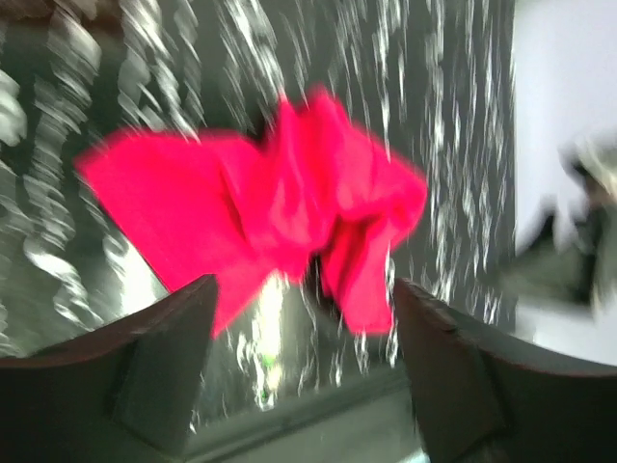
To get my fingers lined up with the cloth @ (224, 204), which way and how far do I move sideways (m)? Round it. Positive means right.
-0.08

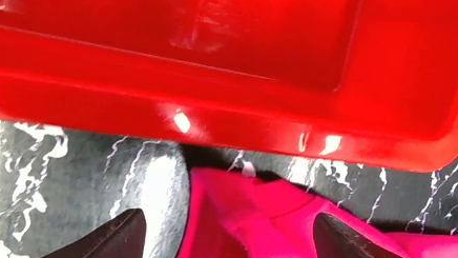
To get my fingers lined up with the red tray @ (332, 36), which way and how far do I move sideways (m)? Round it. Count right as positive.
0.05

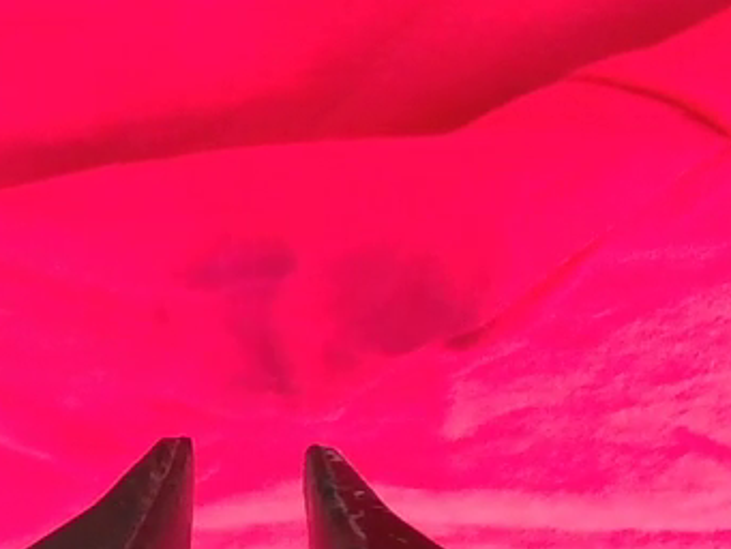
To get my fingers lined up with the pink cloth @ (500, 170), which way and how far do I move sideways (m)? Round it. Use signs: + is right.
0.04

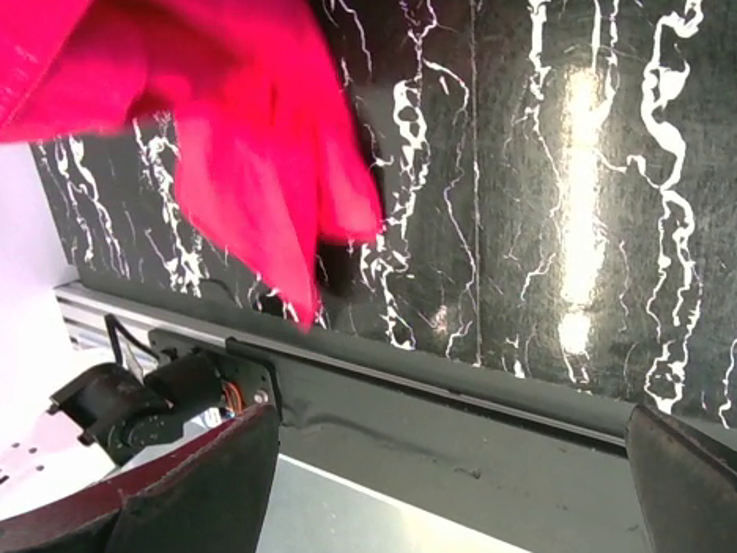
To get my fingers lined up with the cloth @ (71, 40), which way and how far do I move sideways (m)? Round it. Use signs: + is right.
-0.17

